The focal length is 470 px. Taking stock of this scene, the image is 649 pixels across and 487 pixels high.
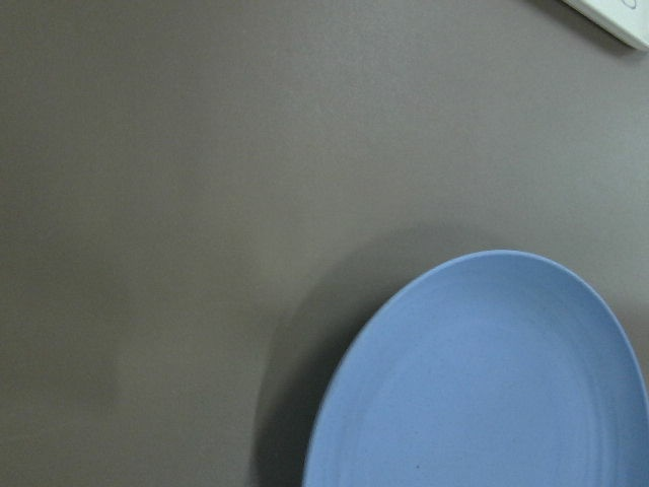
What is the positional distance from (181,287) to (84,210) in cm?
4.9

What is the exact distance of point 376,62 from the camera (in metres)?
0.251

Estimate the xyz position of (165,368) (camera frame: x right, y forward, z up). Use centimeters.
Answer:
(-6.6, 19.6, -5.1)

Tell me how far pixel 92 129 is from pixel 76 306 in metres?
0.072

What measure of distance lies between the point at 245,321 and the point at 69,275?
73 millimetres

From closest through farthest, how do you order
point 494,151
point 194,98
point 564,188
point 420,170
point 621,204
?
point 194,98
point 420,170
point 494,151
point 564,188
point 621,204

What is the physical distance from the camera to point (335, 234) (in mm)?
233

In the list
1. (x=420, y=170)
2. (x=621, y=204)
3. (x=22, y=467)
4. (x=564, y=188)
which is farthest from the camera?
(x=621, y=204)

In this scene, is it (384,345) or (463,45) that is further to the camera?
(463,45)

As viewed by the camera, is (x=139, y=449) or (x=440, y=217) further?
(x=440, y=217)

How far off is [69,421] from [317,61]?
0.636 feet

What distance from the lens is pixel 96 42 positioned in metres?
0.195

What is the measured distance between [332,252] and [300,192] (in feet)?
0.108

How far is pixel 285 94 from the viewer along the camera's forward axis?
8.97 inches

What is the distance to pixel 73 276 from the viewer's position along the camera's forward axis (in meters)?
0.184

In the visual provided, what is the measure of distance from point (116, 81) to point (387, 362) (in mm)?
175

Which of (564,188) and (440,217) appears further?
(564,188)

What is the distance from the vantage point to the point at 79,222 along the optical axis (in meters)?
0.187

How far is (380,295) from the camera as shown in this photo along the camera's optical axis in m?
0.241

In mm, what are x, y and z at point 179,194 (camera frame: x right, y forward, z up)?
(-63, 204, 22)

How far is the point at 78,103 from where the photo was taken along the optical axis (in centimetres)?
19.0

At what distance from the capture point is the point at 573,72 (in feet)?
1.036

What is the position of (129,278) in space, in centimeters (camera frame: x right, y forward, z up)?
(-8.0, 19.2, -1.3)
